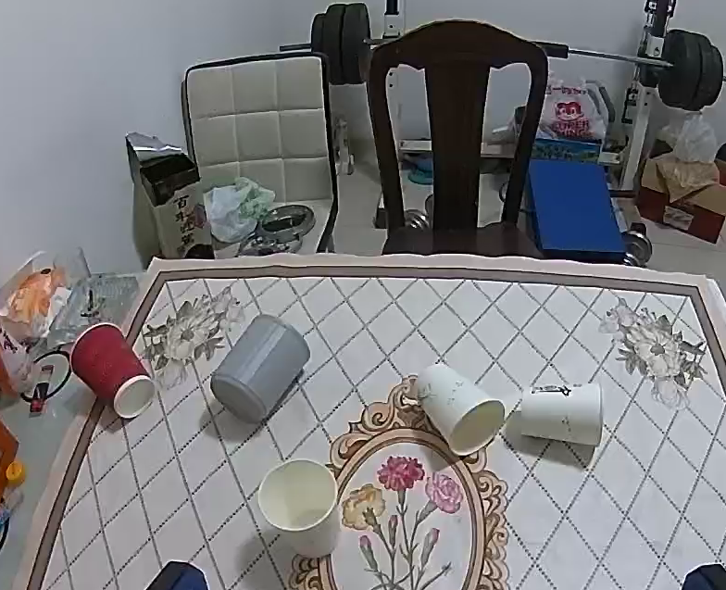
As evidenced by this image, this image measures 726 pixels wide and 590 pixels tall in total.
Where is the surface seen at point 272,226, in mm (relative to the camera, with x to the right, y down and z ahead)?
(-238, -184, 1491)

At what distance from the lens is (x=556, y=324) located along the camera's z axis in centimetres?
73.7

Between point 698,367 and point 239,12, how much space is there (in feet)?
6.017

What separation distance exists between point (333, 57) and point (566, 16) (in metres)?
0.990

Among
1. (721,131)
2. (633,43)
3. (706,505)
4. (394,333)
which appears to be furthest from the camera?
(721,131)

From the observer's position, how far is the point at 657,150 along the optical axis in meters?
2.099

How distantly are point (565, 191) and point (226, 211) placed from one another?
1.139 meters

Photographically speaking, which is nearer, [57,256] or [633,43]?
[57,256]

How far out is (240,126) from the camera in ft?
5.000

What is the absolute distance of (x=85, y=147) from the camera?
42.84 inches

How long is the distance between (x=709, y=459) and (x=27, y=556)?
32.31 inches

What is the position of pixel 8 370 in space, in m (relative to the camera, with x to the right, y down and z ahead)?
(-0.517, 0.082, 0.709)

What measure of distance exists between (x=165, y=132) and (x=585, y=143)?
4.906 ft

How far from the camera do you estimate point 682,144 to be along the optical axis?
1923 mm

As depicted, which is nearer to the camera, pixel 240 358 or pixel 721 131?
pixel 240 358

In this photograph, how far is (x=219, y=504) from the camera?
22.83 inches

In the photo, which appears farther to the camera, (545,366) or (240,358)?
(545,366)

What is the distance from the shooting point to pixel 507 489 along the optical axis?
22.00 inches

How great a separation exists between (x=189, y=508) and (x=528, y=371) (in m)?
0.434

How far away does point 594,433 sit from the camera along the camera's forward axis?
54.9 cm

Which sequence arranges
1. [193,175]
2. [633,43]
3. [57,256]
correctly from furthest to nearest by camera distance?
1. [633,43]
2. [193,175]
3. [57,256]

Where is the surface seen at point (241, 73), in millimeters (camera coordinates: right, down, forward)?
(-339, -607, 1450)

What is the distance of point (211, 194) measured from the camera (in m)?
1.448
